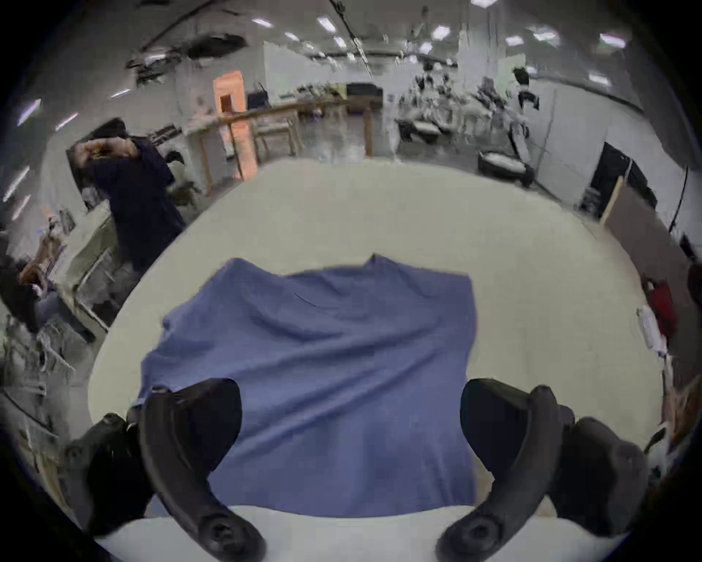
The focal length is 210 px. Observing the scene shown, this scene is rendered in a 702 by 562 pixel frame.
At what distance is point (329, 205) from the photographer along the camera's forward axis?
497mm

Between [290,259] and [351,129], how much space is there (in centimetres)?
446.2

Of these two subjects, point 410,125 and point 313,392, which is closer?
point 313,392

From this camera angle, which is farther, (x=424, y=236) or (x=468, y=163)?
(x=468, y=163)

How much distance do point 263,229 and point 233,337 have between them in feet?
0.888

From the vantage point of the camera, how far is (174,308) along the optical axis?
28.5cm

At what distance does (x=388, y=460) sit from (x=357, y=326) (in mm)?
172

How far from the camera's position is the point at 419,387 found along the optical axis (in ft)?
0.724

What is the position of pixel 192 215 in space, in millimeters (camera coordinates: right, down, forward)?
(-1312, -549, 1333)

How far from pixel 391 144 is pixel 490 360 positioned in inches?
132.08

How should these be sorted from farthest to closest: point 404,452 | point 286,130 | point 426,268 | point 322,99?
point 286,130 > point 322,99 > point 426,268 > point 404,452

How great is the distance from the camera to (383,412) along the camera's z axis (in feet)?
0.667

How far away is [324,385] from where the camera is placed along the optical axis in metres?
0.222

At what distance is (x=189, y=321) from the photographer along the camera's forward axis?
0.823 ft

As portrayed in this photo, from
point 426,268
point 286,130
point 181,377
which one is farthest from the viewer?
point 286,130

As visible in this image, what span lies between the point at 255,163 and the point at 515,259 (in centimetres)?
283.8

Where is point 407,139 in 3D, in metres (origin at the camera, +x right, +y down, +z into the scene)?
(0.929, -2.346, 2.842)

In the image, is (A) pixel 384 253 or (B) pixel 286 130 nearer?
(A) pixel 384 253

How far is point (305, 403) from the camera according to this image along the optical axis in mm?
209

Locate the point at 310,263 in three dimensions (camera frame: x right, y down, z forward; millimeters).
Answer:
(-71, -31, 360)

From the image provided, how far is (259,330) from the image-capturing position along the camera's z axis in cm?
27.0

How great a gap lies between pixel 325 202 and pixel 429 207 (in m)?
0.271

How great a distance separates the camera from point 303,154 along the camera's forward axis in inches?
91.47
